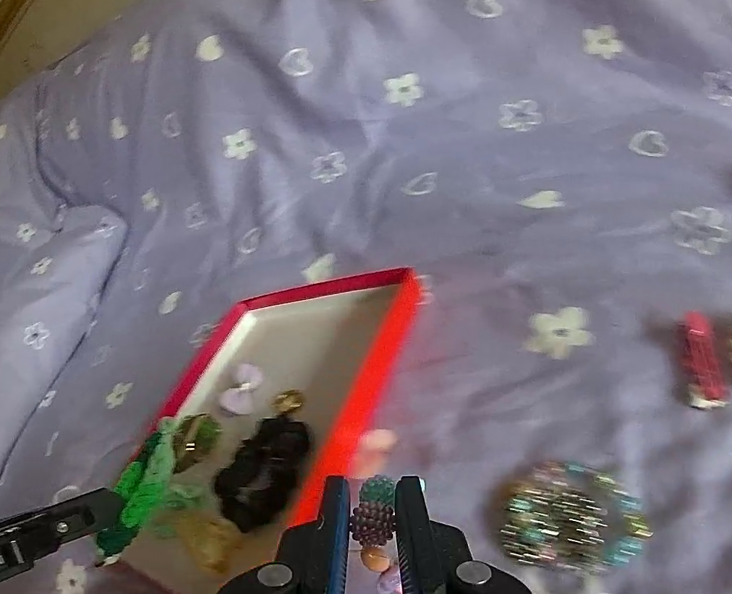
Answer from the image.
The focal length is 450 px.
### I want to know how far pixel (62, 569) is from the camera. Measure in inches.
10.6

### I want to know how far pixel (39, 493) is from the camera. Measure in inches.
15.6

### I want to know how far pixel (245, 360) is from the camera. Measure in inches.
16.4

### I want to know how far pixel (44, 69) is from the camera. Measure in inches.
31.0

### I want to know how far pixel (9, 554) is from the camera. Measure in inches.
4.6

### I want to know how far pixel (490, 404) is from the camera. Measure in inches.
9.8

